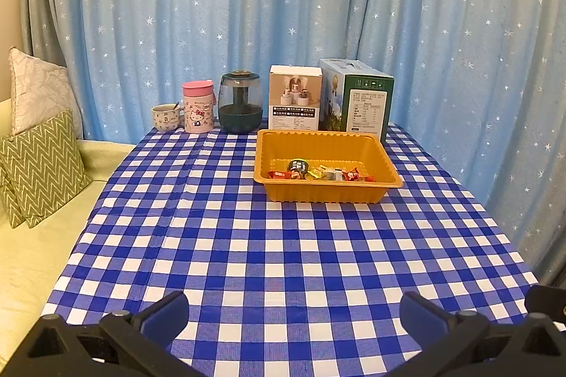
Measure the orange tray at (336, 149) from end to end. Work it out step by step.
Actual span ≈ 27.4 cm
Edge pixels: (255, 165), (394, 167)
Span in pixels = √((394 − 255)² + (167 − 165)²) = 139 px
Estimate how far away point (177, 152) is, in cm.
76.2
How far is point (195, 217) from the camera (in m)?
0.559
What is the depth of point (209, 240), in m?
0.512
